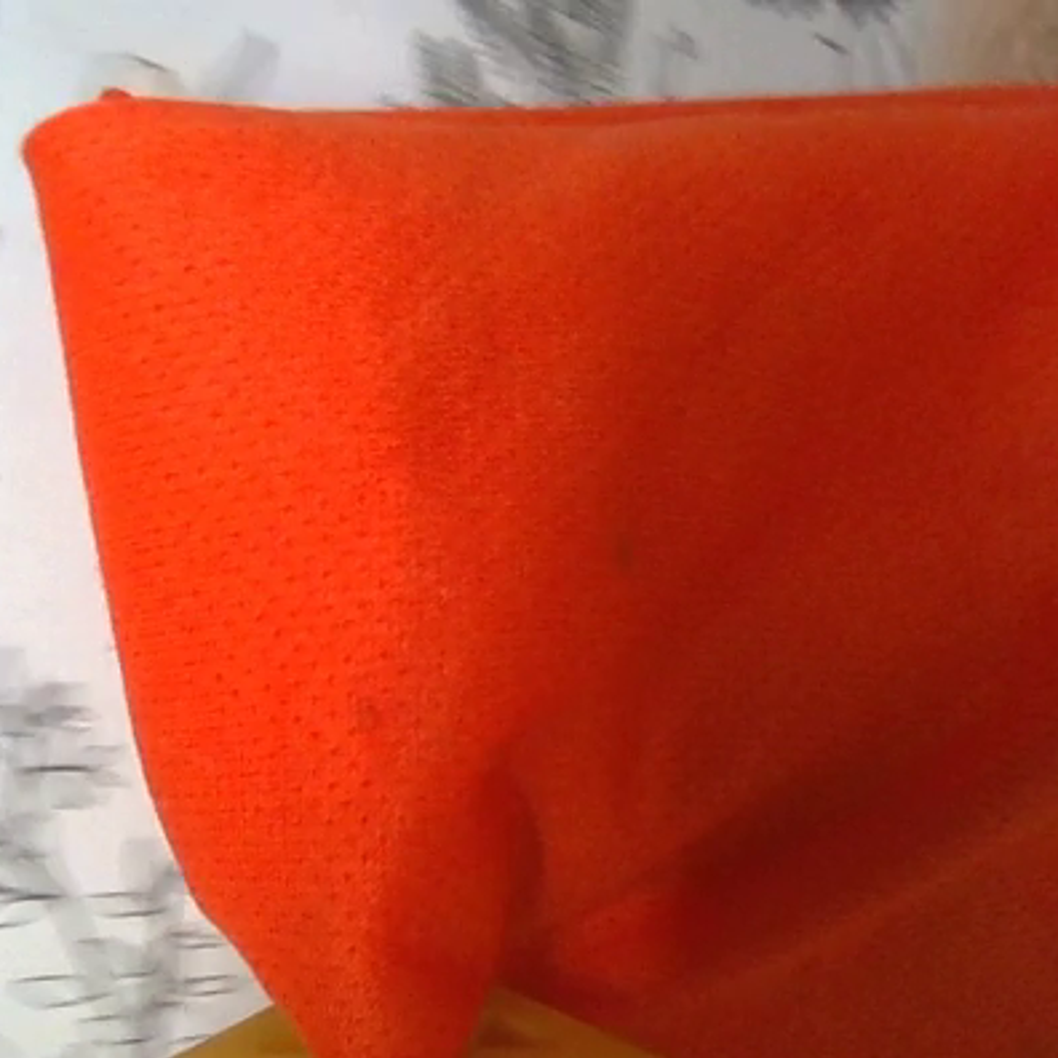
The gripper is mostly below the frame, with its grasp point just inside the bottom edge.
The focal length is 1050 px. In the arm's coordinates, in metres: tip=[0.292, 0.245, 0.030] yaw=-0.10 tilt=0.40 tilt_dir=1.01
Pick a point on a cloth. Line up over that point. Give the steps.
Cloth: pixel (824, 821)
Spot straight below the gripper: (364, 963)
Error right in the picture ≈ 0.041 m
Error up in the picture ≈ 0.017 m
Picture right, in the arm's axes = (cos(yaw), sin(yaw)) = (cos(-0.10), sin(-0.10)) = (0.995, -0.100)
Picture up, in the arm's axes = (-sin(yaw), cos(yaw)) = (0.100, 0.995)
Move = error right · picture right + error up · picture up = 0.041 · (0.995, -0.100) + 0.017 · (0.100, 0.995) = (0.042, 0.013) m
New position = tip + move = (0.292, 0.245) + (0.042, 0.013) = (0.334, 0.258) m
Length of the move = √(0.042² + 0.013²) = 0.044 m
Lined up to begin with (within 0.02 m)? 0.044 ≥ 0.02, so no
